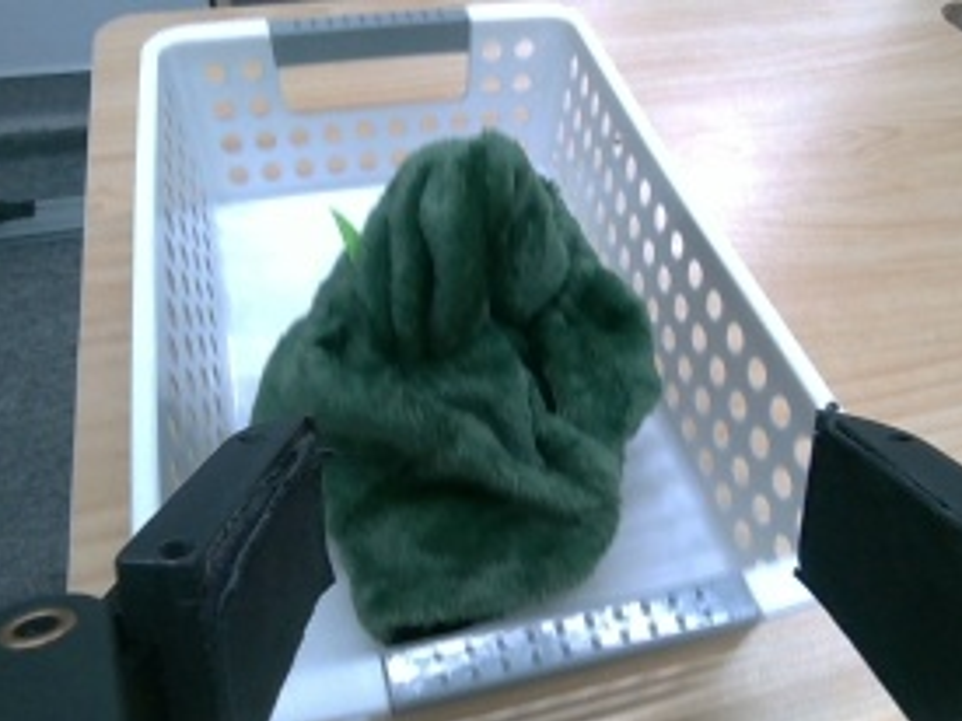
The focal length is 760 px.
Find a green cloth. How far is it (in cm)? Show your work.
Pixel: (463, 383)
Endpoints: (372, 218), (568, 586)
Size in the image = sqrt((568 - 372)**2 + (586 - 218)**2) = 417 px
Actual size ~ 11.4 cm
Distance = focal length * actual size / size in the image = 760 * 11.4 / 417 = 20.8 cm
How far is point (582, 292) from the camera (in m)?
0.247
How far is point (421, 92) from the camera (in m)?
0.405
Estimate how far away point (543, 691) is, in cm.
22.4
